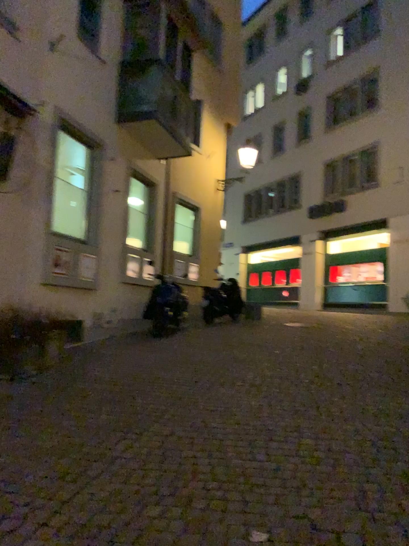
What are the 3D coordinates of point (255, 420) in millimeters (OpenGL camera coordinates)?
(430, -1265, -3754)

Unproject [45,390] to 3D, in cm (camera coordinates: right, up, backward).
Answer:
(-156, -121, -445)

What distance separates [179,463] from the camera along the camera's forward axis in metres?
2.94

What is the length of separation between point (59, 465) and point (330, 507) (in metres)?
1.66

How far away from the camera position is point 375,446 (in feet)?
10.4

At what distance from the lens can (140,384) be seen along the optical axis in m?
4.92

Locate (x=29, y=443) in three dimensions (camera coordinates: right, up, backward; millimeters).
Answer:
(-1223, -1240, -3191)

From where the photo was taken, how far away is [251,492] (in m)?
2.52

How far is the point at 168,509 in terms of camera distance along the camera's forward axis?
2.35 meters

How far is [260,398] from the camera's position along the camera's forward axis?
4.36m

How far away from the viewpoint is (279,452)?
3.07 metres

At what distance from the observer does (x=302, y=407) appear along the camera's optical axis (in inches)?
159

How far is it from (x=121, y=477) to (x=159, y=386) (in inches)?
83.3

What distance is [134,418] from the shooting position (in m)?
3.82
